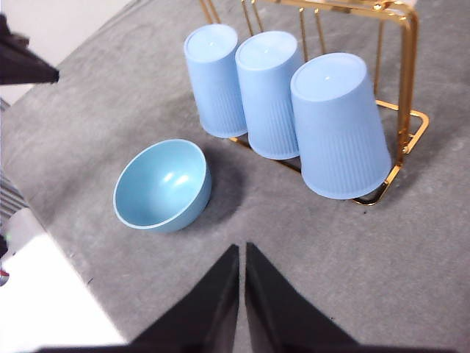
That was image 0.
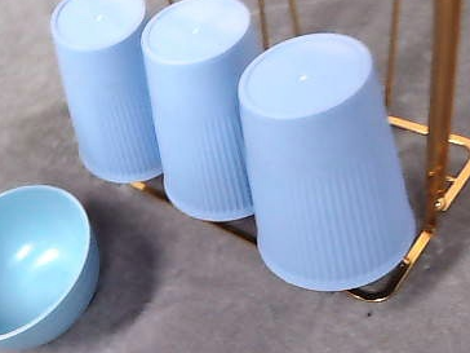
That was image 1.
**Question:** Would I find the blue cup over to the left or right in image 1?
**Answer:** right

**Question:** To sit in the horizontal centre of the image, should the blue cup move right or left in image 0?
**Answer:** left

